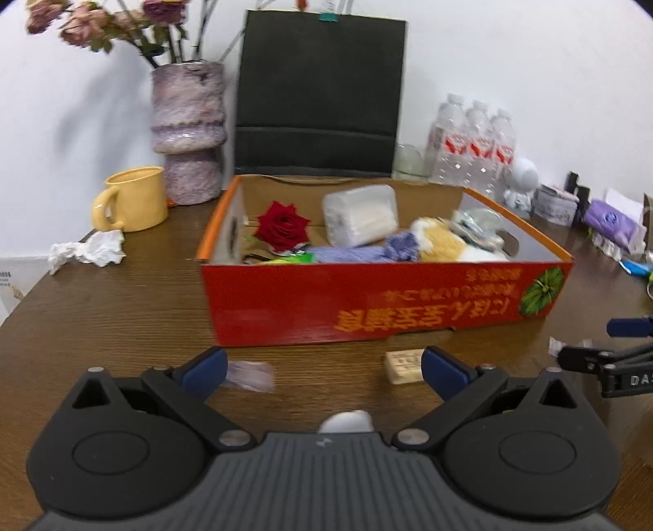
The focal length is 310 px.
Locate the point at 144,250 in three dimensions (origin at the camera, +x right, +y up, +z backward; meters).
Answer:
(-0.225, 0.028, -0.332)

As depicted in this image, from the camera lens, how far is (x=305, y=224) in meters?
0.342

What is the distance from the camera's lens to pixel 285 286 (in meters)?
0.185

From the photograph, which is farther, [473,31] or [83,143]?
[83,143]

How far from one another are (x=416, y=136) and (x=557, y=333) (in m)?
0.464

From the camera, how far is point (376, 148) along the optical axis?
17.63 inches

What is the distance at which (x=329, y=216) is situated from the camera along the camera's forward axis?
13.67 inches

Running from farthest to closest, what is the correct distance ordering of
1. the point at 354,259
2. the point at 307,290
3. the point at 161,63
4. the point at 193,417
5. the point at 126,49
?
1. the point at 126,49
2. the point at 161,63
3. the point at 354,259
4. the point at 307,290
5. the point at 193,417

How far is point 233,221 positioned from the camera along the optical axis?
0.294 m

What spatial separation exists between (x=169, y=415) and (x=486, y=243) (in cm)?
29.2

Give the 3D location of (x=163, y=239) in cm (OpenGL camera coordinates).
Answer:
(-21.3, 4.5, -36.1)

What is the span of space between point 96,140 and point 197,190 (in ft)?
1.041

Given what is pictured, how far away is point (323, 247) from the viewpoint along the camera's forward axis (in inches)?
13.04

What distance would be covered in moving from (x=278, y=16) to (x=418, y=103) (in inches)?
12.49

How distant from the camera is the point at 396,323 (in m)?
0.221

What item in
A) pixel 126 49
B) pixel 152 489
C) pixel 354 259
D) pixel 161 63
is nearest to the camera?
pixel 152 489

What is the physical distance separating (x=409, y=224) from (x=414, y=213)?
19 millimetres

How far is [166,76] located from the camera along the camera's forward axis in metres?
0.344

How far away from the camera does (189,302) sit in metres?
0.254

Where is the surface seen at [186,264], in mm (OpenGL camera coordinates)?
(-151, 10, -310)

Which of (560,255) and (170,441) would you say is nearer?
(170,441)

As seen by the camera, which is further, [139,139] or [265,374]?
[139,139]

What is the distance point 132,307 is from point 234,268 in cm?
14.6
